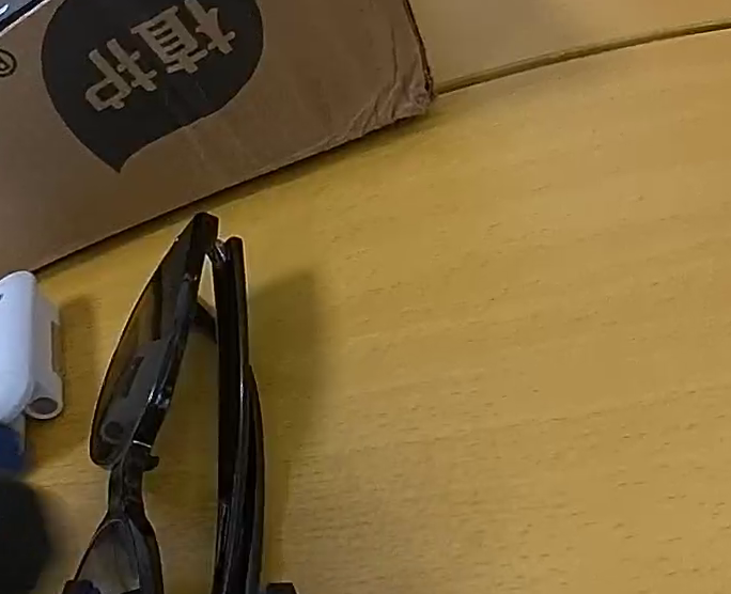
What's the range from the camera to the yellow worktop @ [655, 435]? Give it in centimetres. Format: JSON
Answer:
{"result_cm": 11.8}
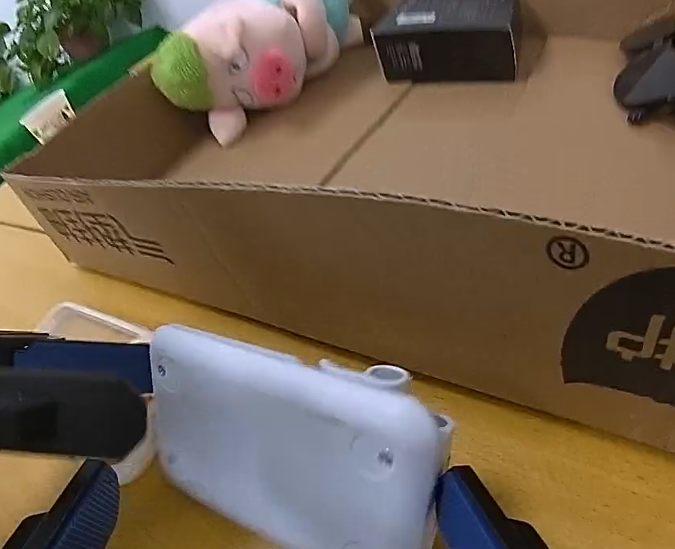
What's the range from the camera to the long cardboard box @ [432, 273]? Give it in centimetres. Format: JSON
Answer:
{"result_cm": 12.7}
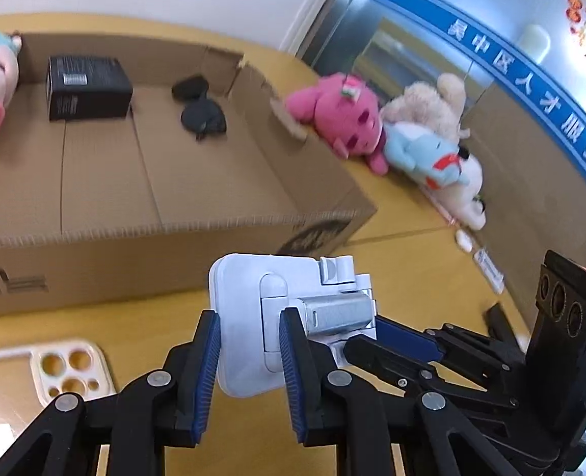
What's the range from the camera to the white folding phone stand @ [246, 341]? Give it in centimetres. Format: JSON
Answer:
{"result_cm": 12.8}
